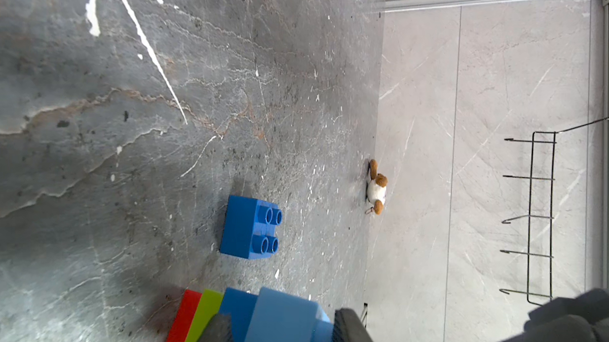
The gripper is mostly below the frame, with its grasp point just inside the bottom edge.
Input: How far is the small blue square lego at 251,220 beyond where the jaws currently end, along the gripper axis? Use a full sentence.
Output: The gripper's remaining advance to be level with the small blue square lego at 251,220 is 0.09m.
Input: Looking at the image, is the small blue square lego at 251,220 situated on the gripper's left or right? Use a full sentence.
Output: The lateral correction needed for the small blue square lego at 251,220 is to the left.
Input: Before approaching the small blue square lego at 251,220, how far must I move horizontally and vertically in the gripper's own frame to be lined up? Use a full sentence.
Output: Aligning the claw with the small blue square lego at 251,220 in the gripper's frame takes 0.02m left and 0.03m down.
